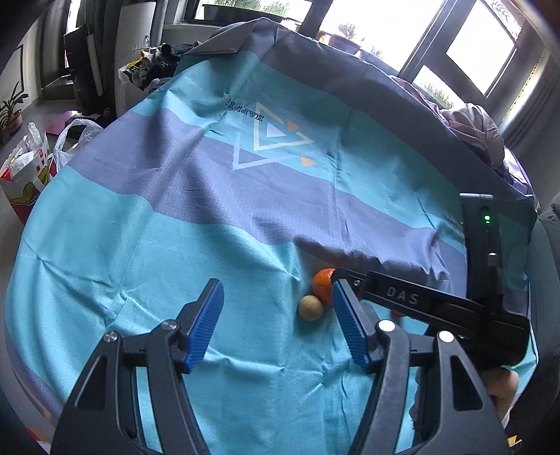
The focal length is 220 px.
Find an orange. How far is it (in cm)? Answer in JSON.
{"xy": [321, 286], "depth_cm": 20.7}
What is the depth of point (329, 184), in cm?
33.7
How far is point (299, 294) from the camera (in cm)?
20.8
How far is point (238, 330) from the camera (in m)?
0.168
